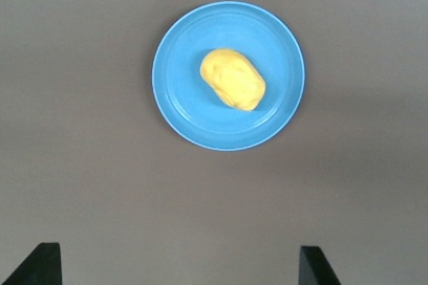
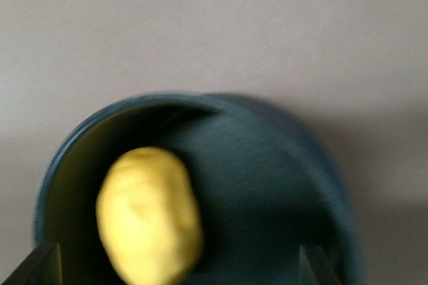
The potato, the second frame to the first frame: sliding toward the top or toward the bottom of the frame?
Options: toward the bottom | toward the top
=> toward the top
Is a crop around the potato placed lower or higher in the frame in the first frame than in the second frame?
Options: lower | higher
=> higher
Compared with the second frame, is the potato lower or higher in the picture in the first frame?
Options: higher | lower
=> higher
